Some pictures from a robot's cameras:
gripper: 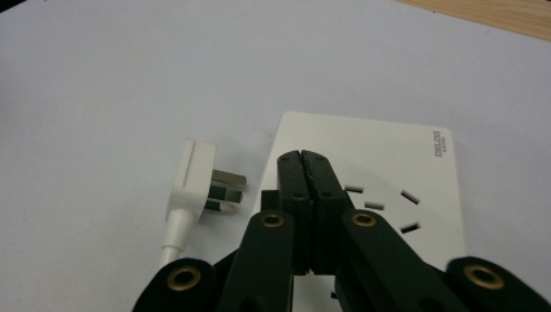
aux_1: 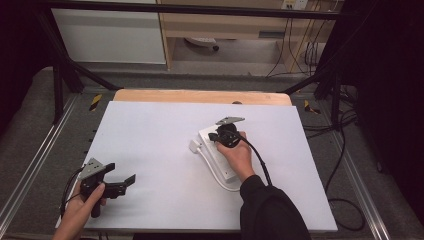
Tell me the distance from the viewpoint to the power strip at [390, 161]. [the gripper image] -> 12.9 centimetres
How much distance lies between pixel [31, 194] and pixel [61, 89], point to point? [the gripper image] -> 10.2 centimetres
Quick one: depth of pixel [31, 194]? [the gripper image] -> 17.5 centimetres
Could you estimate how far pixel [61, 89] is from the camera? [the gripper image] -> 23.3 centimetres
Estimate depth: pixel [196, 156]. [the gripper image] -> 13.3 centimetres
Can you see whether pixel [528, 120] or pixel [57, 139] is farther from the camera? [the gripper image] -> Pixel [57, 139]
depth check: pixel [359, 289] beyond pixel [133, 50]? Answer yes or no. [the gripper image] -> No
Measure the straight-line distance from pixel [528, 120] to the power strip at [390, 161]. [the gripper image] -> 10.0 centimetres
